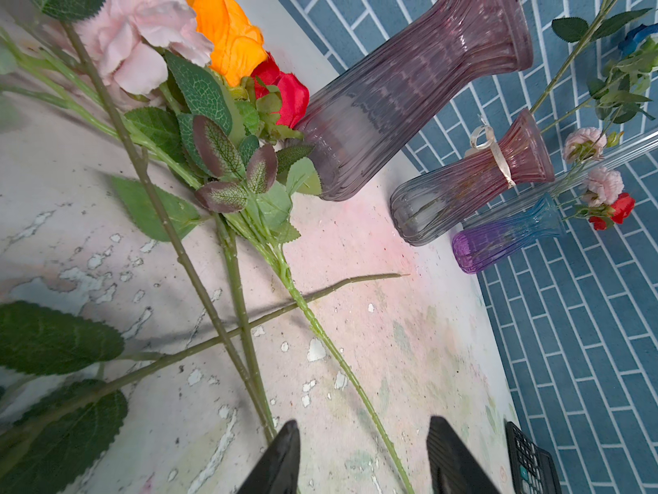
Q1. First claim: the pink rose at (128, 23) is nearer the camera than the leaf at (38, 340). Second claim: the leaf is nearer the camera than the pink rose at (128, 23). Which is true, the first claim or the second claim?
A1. the second claim

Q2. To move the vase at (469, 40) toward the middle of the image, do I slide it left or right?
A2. left

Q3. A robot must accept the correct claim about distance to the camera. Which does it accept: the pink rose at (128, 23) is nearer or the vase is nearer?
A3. the pink rose is nearer

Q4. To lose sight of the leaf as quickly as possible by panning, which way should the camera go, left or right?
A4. right

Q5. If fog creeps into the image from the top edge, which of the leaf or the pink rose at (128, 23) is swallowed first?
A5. the pink rose

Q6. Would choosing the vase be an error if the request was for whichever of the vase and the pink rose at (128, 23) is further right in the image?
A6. no

